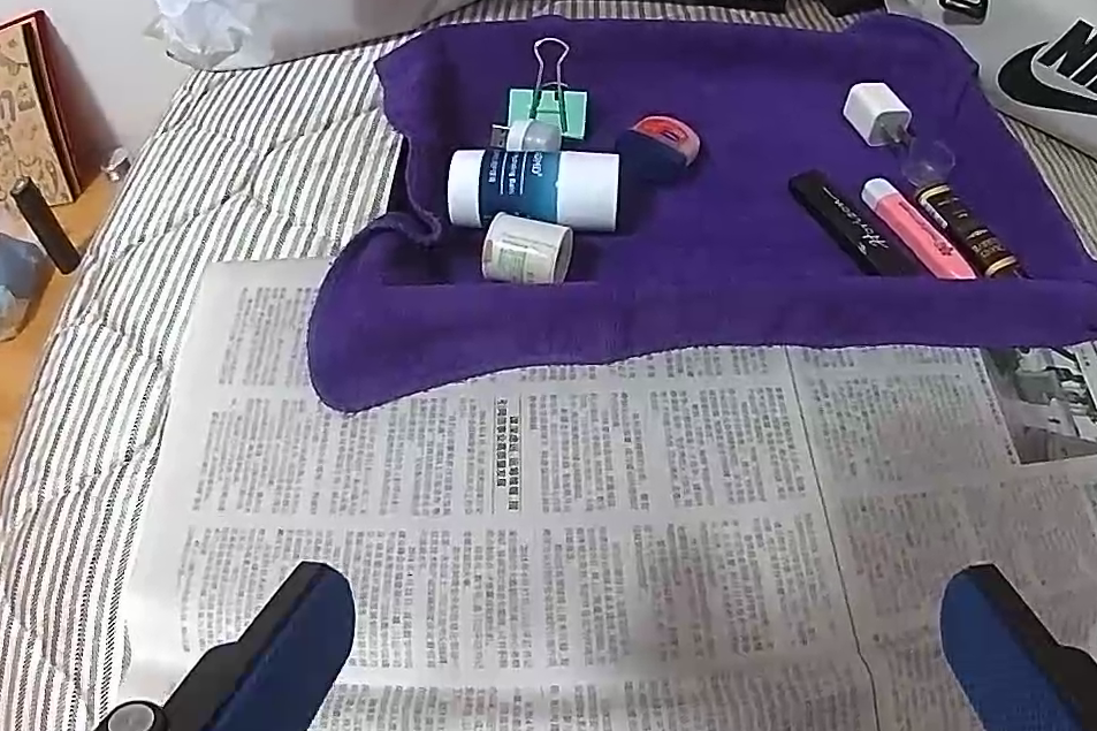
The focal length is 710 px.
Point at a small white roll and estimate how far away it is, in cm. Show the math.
Pixel: (524, 249)
Opposite edges: (484, 245), (570, 261)
Size in the image = √((570 − 484)² + (261 − 245)²) = 87 px
Actual size ≈ 3.7 cm
Distance from the camera = focal length × actual size ÷ size in the image = 710 × 3.7 ÷ 87 = 30.2 cm
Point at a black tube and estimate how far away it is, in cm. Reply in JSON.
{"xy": [851, 225], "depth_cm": 32.7}
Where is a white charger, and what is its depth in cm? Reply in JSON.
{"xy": [876, 112], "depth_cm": 36.5}
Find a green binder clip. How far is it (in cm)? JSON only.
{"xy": [549, 99], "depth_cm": 35.1}
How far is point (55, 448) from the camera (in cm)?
23.9
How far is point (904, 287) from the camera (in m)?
0.28
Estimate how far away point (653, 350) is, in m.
0.29
